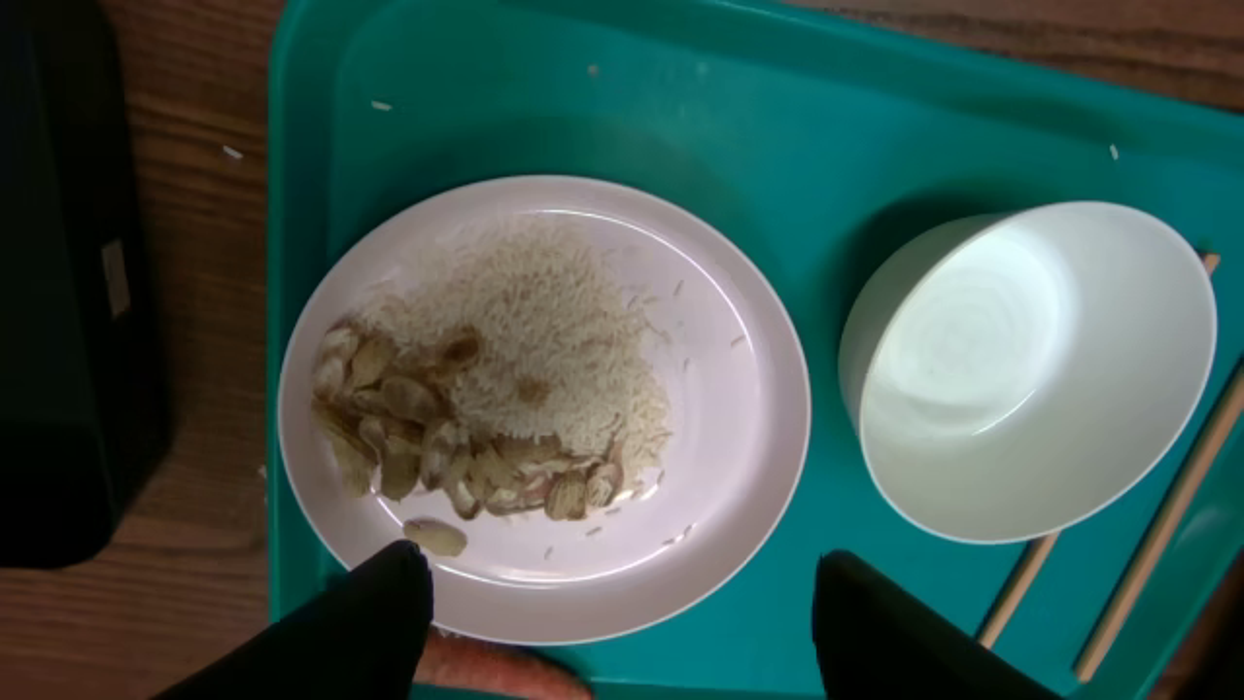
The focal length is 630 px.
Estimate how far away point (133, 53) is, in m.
0.189
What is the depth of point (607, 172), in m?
0.213
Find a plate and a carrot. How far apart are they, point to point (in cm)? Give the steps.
Plate: pixel (551, 582), depth ≈ 26.8 cm
Carrot: pixel (469, 664), depth ≈ 26.7 cm
Offset in the image plane ≈ 4.9 cm
Depth offset = 26.8 - 26.7 = 0.1 cm
Total distance = √(offset in the image plane² + depth offset²) = √(4.9² + 0.1²) = 4.9 cm
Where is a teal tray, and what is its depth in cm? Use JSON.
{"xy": [830, 133], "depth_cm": 21.4}
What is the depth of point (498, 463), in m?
0.219
